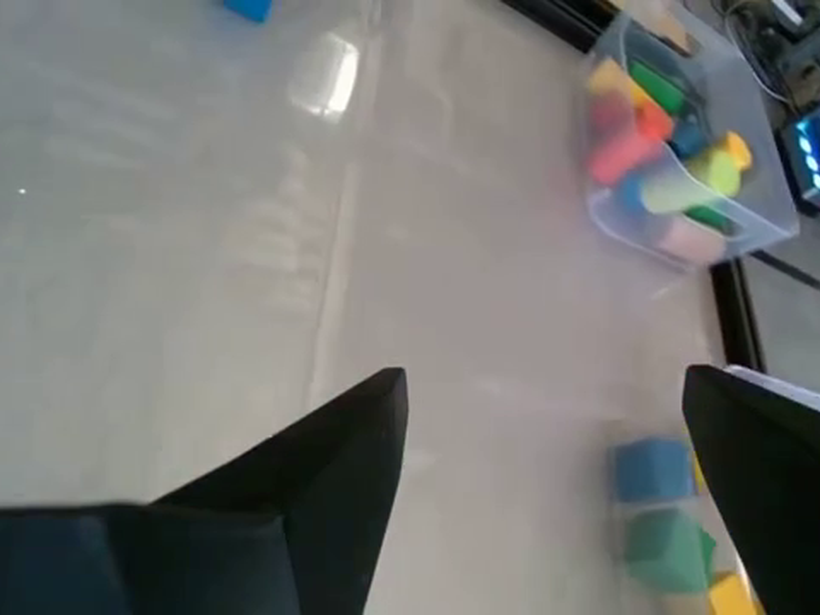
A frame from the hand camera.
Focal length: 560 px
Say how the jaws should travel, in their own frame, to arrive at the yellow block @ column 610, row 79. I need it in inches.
I can touch the yellow block @ column 610, row 79 with my fingertips by moving 3.2 inches right, 2.8 inches up and 14.1 inches forward.
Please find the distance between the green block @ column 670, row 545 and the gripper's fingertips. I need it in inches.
Right now, the green block @ column 670, row 545 is 8.4 inches from the gripper tips.
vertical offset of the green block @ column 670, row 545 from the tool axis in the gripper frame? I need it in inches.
In the end effector's frame, the vertical correction needed to align with the green block @ column 670, row 545 is 6.1 inches down.
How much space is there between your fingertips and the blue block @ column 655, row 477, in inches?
The straight-line distance between the gripper tips and the blue block @ column 655, row 477 is 8.4 inches.
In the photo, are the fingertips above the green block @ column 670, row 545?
Yes.
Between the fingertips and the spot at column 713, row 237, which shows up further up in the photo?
The spot at column 713, row 237 is further up in the photo.
